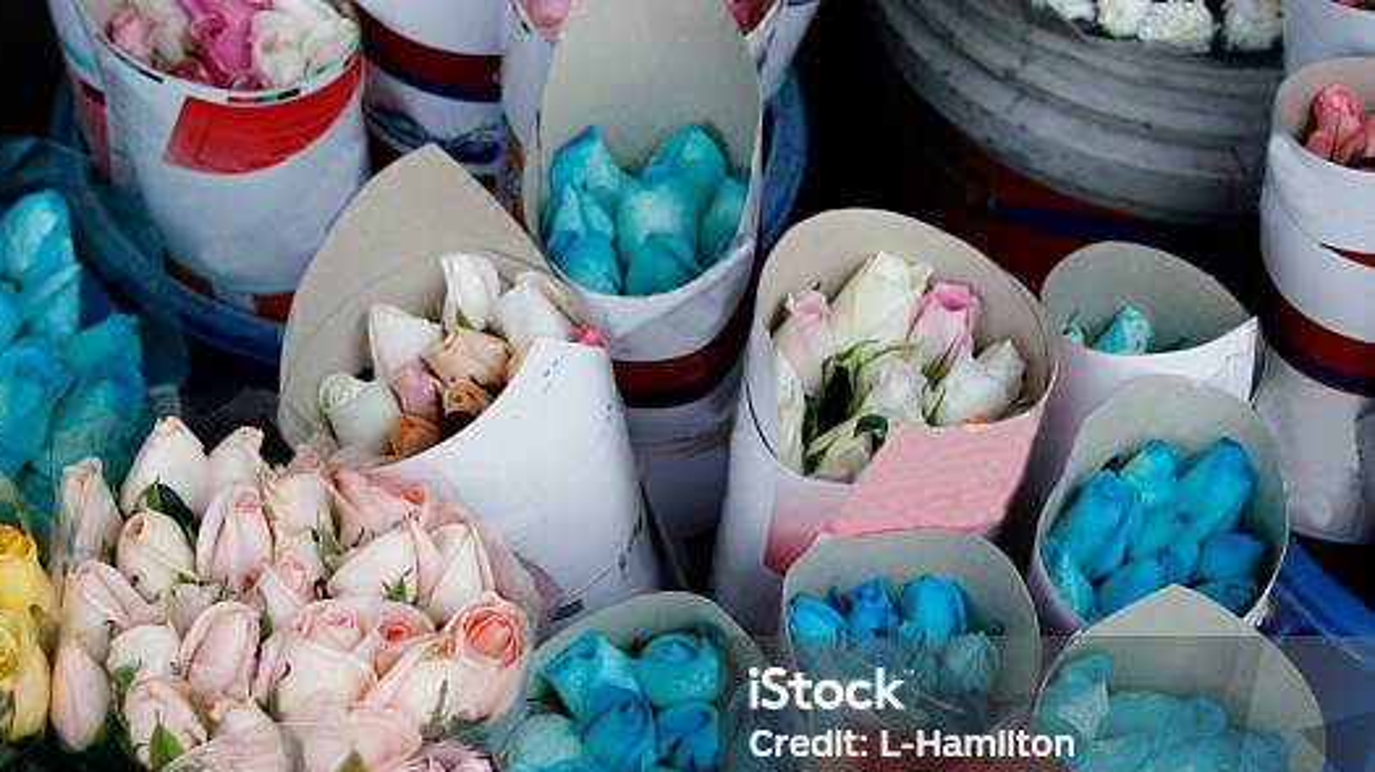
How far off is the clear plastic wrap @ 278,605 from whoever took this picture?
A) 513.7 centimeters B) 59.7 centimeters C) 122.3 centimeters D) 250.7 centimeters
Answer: C) 122.3 centimeters
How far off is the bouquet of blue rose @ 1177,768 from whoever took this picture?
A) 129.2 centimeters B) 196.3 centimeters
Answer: A) 129.2 centimeters
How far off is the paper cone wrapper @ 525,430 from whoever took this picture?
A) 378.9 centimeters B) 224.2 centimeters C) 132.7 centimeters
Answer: C) 132.7 centimeters
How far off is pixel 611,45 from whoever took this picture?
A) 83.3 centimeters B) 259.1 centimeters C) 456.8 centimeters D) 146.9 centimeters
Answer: D) 146.9 centimeters
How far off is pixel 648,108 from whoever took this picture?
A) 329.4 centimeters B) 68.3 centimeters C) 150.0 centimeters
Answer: C) 150.0 centimeters
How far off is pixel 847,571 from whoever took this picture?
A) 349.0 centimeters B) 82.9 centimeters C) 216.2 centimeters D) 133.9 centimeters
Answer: D) 133.9 centimeters
